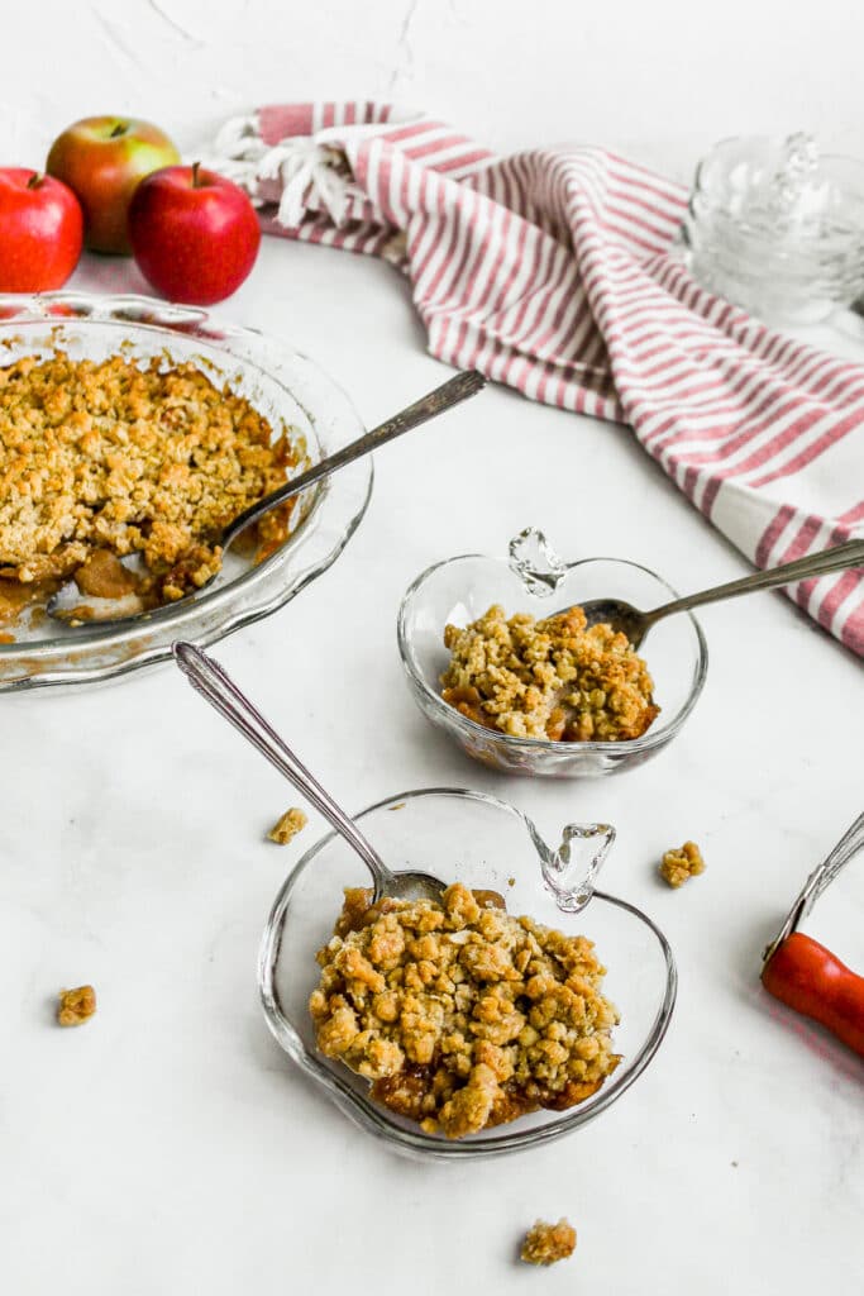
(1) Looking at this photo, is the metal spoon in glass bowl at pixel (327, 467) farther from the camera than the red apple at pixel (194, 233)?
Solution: nope
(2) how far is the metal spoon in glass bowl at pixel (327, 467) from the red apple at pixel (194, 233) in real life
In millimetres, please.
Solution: That's roughly 212 millimetres.
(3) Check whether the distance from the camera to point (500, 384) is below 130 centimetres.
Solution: yep
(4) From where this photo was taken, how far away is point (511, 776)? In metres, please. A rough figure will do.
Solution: The camera is 0.66 metres from point (511, 776).
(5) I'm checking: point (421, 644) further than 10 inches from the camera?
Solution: yep
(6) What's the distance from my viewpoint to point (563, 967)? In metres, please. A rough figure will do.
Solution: 0.56 metres or so.
